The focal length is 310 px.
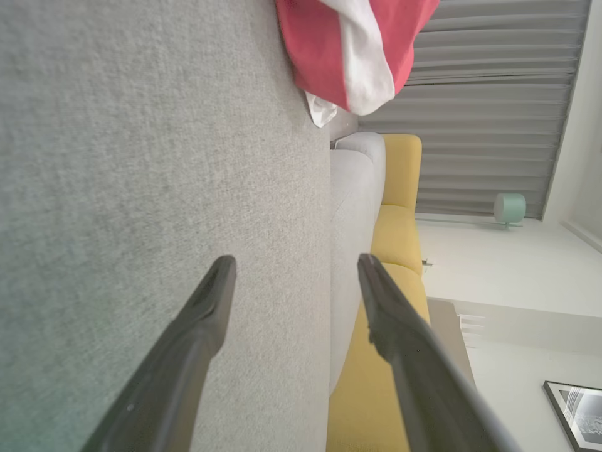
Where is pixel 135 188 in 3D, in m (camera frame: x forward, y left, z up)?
(0.099, 0.054, 0.012)

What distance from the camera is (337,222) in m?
0.707

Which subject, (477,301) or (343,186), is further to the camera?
(477,301)

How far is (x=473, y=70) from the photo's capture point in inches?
124.93

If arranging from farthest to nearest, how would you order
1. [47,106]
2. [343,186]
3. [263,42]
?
[343,186], [263,42], [47,106]

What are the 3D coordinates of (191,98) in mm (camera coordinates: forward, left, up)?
(119, 42, 49)

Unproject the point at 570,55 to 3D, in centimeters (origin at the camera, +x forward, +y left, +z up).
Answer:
(291.4, -259.6, 164.2)

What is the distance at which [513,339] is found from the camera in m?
1.923

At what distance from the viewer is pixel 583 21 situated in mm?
2805

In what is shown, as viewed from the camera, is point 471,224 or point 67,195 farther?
point 471,224

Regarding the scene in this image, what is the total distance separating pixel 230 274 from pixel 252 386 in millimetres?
119

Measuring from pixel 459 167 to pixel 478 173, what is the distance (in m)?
0.212

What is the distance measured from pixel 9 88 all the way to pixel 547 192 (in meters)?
4.291

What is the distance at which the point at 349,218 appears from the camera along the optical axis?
2.617 feet

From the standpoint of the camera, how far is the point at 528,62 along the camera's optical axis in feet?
9.919

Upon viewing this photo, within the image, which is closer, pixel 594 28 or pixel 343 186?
pixel 343 186

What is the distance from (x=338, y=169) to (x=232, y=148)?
1007 mm

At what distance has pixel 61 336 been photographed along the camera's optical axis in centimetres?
8.1

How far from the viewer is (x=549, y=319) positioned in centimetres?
182.3

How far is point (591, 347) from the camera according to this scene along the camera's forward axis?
5.923 feet

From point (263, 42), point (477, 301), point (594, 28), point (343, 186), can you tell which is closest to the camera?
point (263, 42)

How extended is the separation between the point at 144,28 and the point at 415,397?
129 mm

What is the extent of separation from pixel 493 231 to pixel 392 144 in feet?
4.673
